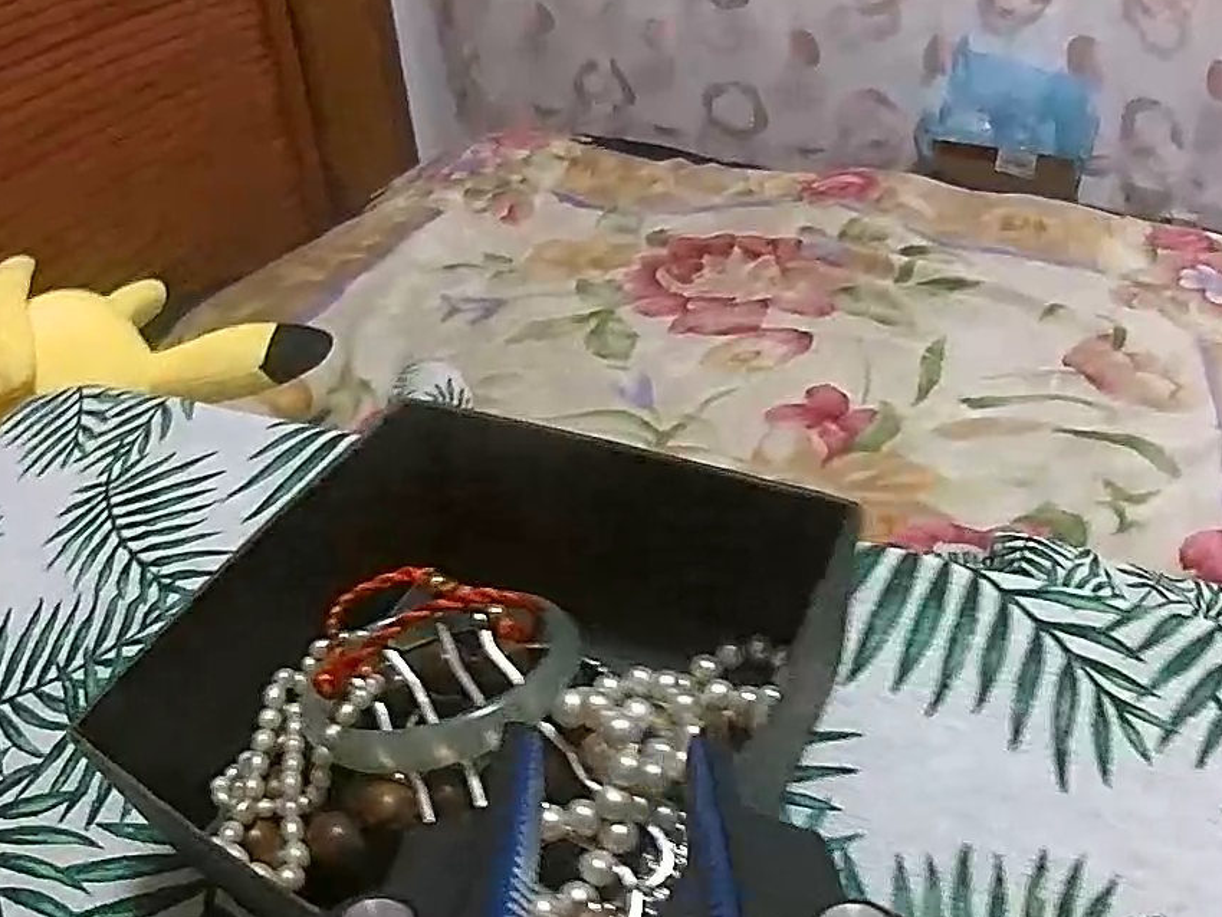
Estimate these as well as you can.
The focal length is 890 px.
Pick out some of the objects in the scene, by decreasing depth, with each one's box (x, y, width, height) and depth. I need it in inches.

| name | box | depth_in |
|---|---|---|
| blue plastic bag | [917, 36, 181, 128] | 61.0 |
| red braided bracelet | [313, 566, 229, 134] | 8.4 |

